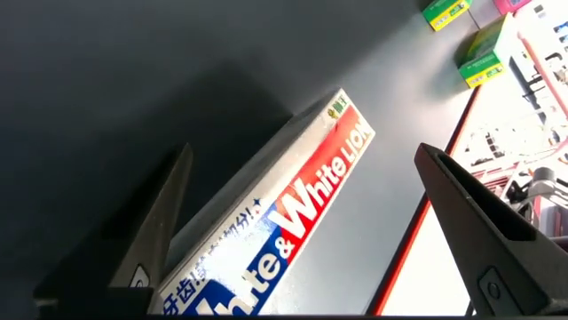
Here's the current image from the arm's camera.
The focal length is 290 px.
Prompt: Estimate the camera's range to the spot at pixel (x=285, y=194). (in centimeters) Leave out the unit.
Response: 12.2

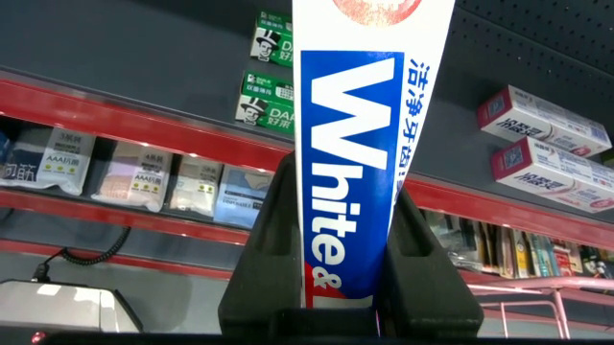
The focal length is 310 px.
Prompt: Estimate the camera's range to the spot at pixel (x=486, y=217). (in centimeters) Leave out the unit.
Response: 45.8

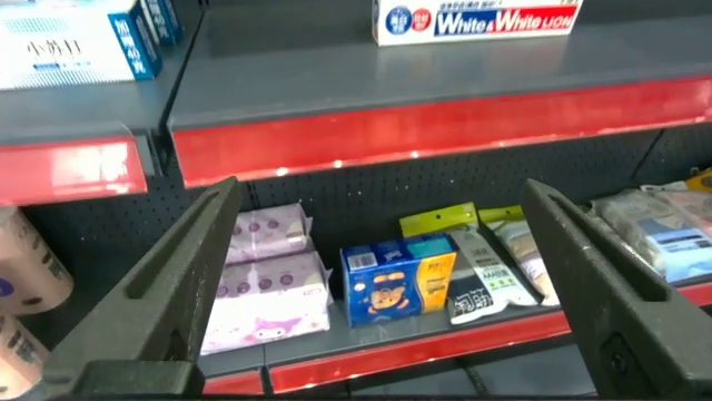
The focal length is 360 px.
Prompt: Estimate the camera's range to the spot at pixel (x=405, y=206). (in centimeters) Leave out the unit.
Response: 76.3

